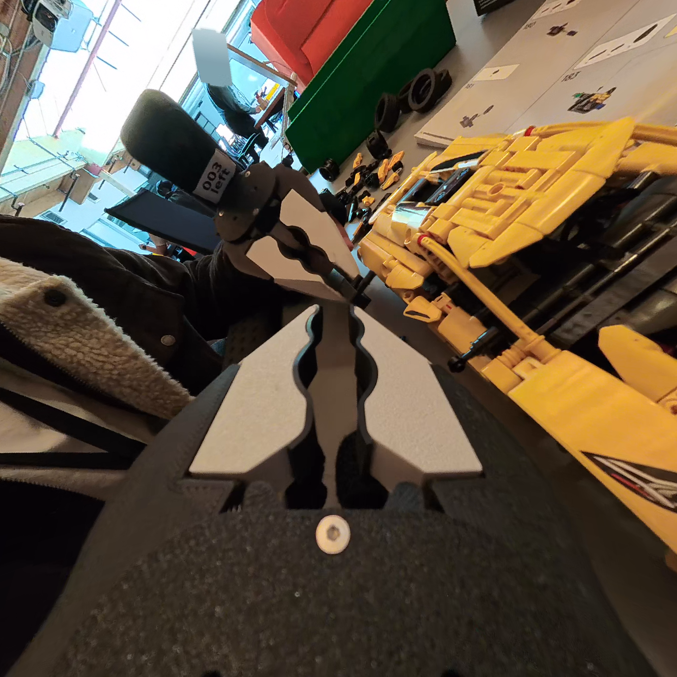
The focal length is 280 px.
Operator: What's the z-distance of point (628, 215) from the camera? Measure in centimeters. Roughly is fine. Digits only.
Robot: 11
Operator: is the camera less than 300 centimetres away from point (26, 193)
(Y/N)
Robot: N
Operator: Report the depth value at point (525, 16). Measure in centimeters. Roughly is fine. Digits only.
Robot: 32
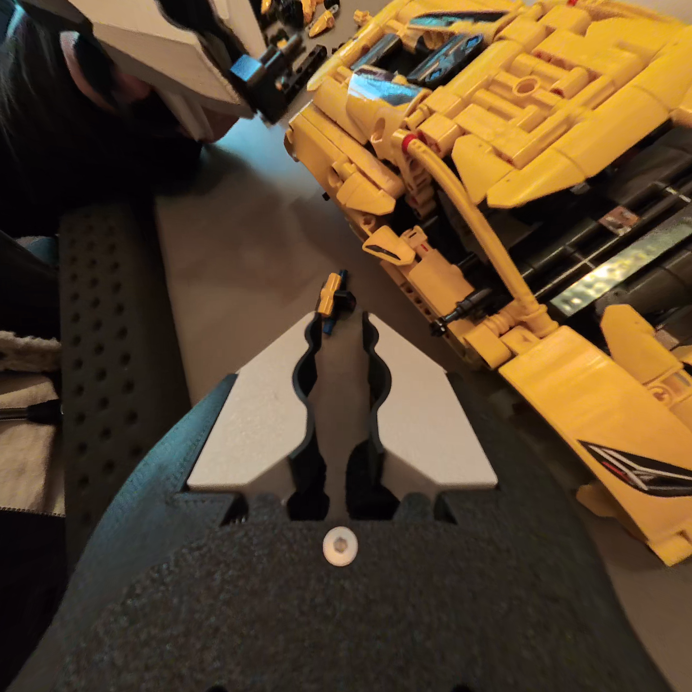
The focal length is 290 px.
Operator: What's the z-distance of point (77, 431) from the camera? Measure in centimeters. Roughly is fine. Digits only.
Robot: 20
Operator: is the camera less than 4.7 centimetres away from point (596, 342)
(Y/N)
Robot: N
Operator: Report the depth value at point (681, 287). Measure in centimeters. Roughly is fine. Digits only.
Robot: 8
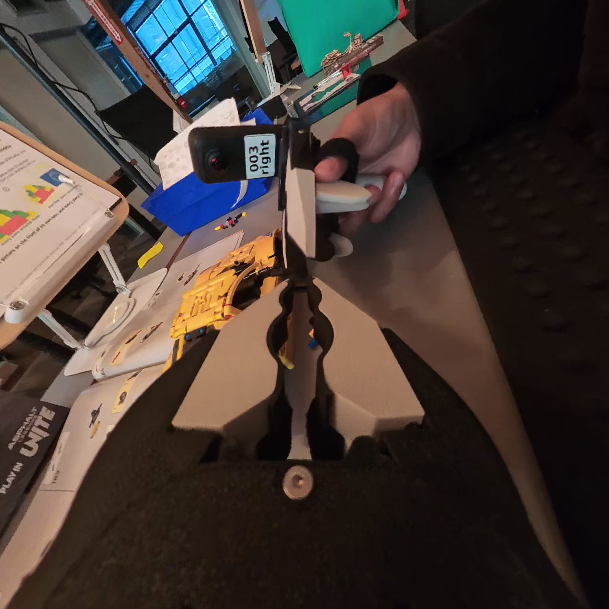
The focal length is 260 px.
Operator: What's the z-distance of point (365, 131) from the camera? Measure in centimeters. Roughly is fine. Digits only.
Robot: 20
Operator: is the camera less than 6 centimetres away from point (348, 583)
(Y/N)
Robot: Y
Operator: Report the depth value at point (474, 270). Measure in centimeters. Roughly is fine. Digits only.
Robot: 19
